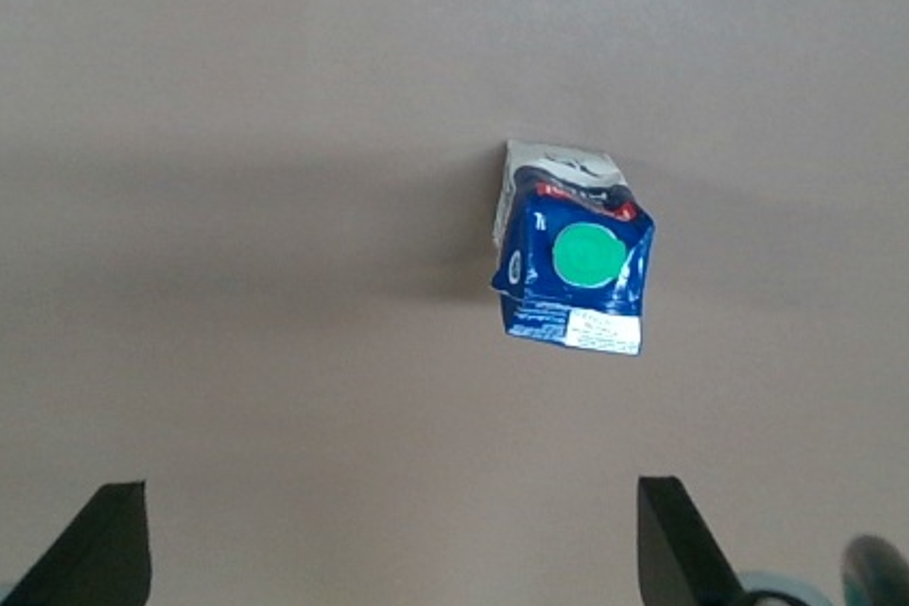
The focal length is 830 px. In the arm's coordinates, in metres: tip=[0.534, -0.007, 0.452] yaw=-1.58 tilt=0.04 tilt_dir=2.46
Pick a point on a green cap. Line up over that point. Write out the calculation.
Green cap: at (587, 252)
Where the gripper would land: (444, 179)
Offset right in the picture ≈ 0.077 m
Offset up in the picture ≈ -0.012 m
Picture right, in the arm's axes = (cos(yaw), sin(yaw)) = (cos(-1.58), sin(-1.58)) = (-0.009, -1.000)
Picture up, in the arm's axes = (-sin(yaw), cos(yaw)) = (1.000, -0.009)
Move = offset right * picture right + offset up * picture up = 0.077 * (-0.009, -1.000) + (-0.012) * (1.000, -0.009) = (-0.013, -0.077) m
Goal = tip + move = (0.534, -0.007) + (-0.013, -0.077) = (0.521, -0.084) m
Distance to move = sqrt((-0.013)^2 + (-0.077)^2) = 0.078 m
Lined up already (within 0.02 m)? 0.078 >= 0.02, so no
